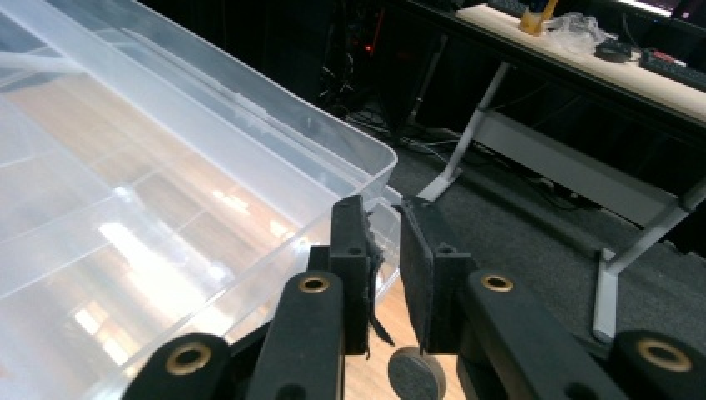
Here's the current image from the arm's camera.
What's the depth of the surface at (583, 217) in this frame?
Approx. 5.6 feet.
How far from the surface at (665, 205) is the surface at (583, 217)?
Approx. 1.6 feet.
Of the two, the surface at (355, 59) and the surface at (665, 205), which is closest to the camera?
The surface at (665, 205).
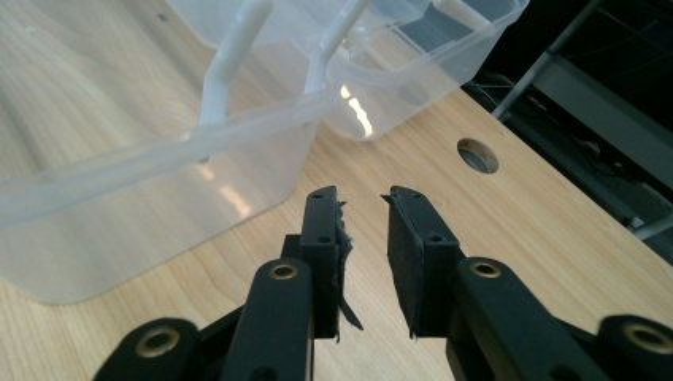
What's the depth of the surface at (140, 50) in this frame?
Approx. 1.0 feet.
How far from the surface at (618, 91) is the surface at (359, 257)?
Approx. 5.8 feet.
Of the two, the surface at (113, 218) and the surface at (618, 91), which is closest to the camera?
The surface at (113, 218).
